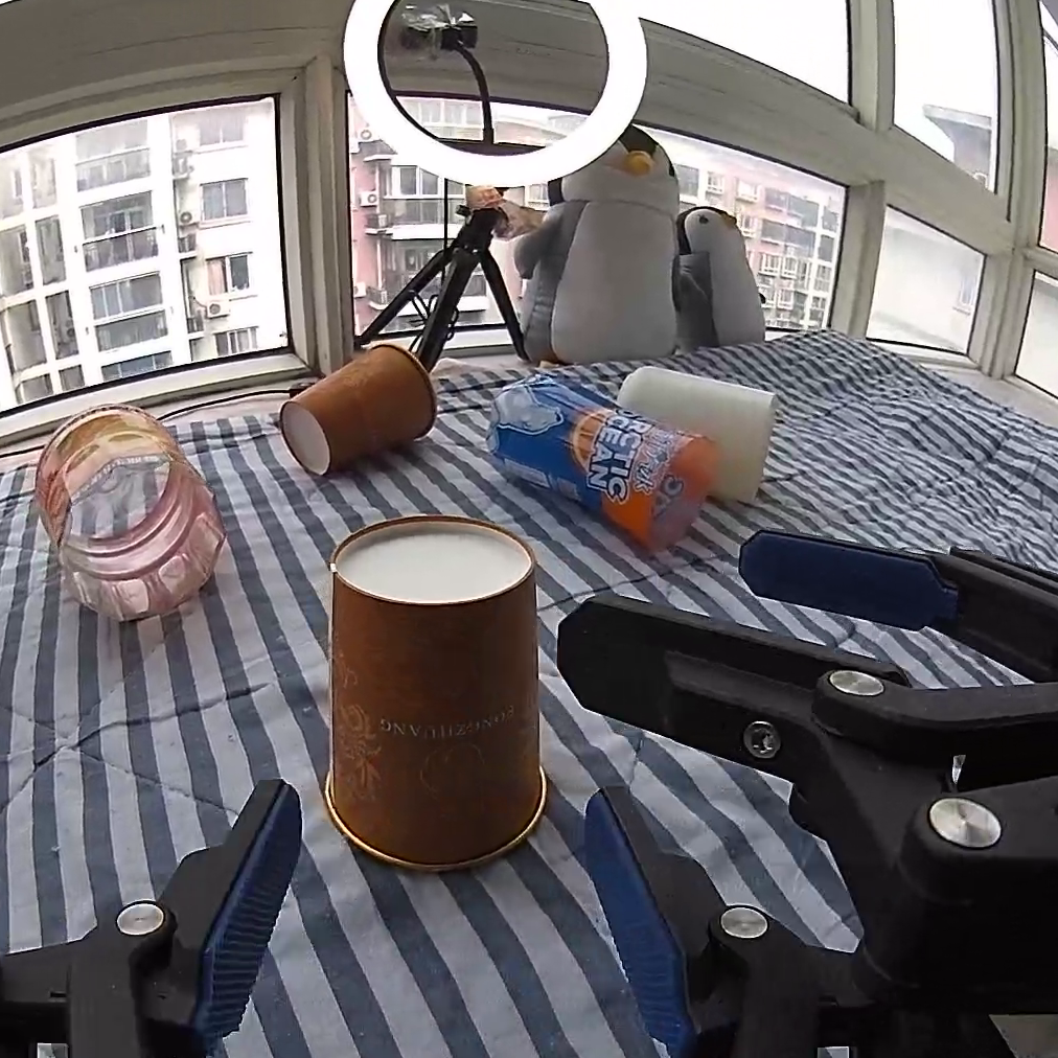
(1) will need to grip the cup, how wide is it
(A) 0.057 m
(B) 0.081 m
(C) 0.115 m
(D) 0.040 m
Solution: (A) 0.057 m
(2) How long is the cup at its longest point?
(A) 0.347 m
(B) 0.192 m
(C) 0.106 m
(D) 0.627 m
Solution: (C) 0.106 m
